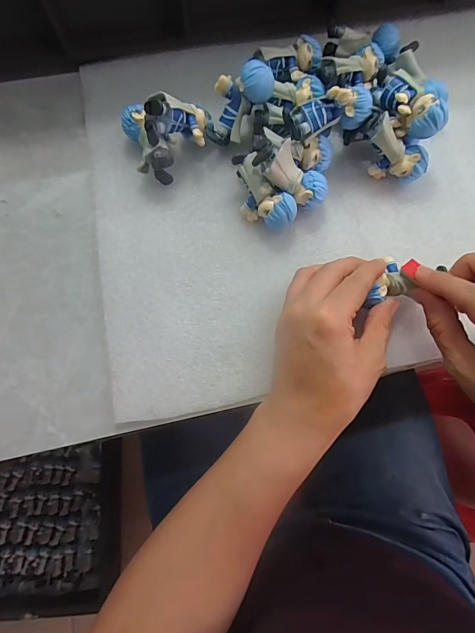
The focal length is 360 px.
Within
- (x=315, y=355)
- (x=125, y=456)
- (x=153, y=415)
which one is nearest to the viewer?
(x=315, y=355)

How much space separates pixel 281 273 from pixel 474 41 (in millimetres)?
298

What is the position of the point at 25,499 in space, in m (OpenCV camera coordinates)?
(-0.513, 0.443, 0.876)

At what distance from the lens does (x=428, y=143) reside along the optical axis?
1.020 ft

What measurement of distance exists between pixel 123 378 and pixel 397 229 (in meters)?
0.237

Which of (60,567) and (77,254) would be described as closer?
(77,254)

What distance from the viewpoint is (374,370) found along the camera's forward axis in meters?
0.221

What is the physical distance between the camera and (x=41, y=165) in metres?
0.303

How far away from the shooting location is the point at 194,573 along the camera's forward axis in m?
0.210

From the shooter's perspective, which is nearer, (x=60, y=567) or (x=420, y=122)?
(x=420, y=122)

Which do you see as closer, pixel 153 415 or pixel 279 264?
pixel 153 415

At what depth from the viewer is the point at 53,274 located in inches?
10.86

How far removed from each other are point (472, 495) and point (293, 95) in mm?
756

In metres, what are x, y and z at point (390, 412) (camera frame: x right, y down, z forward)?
(0.185, 0.116, 0.438)

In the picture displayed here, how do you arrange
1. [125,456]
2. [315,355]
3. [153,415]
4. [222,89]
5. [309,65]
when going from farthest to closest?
[125,456] > [309,65] > [222,89] > [153,415] > [315,355]

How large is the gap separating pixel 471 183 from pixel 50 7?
0.359 metres

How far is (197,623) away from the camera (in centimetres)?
20.8

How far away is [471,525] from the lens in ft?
2.213

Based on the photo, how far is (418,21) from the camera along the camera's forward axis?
1.125 feet

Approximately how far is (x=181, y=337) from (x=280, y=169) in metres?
0.138

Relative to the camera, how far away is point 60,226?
0.288m

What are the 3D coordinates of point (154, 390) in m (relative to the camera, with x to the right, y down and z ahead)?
(-0.056, 0.050, 0.245)

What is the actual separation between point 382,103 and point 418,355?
0.193 metres
